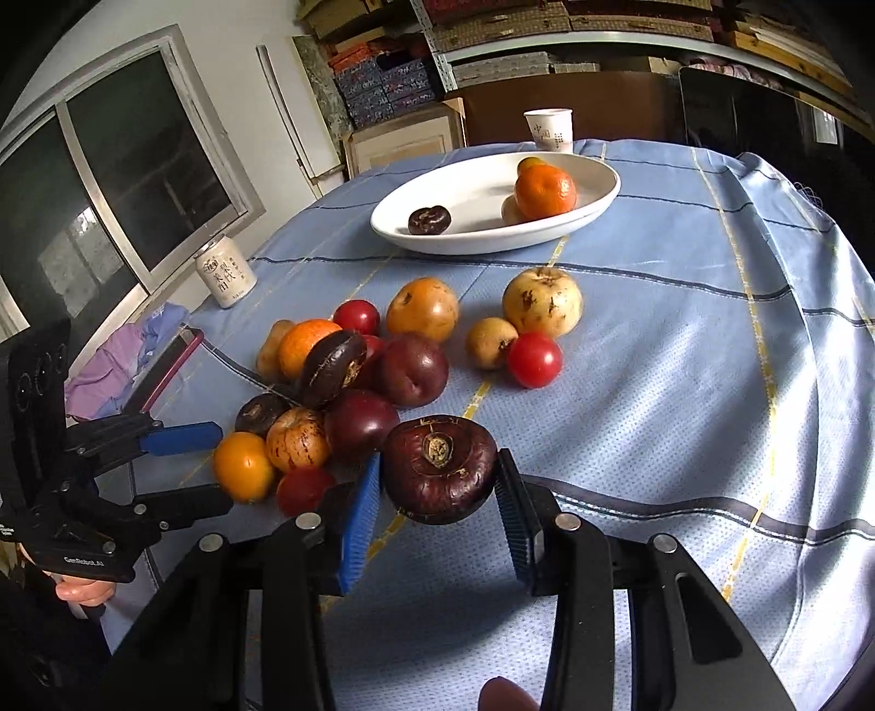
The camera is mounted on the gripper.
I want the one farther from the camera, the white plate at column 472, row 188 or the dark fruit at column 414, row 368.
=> The white plate, by depth.
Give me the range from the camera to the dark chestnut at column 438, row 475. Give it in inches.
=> I'd estimate 4.3 in.
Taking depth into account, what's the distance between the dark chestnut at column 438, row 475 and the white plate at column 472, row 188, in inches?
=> They're about 14.9 in apart.
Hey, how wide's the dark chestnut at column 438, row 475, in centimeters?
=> About 3.9 cm, judging by the image.
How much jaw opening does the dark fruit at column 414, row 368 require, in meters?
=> Close to 0.035 m.
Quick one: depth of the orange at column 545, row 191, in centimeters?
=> Looks like 20.6 cm.
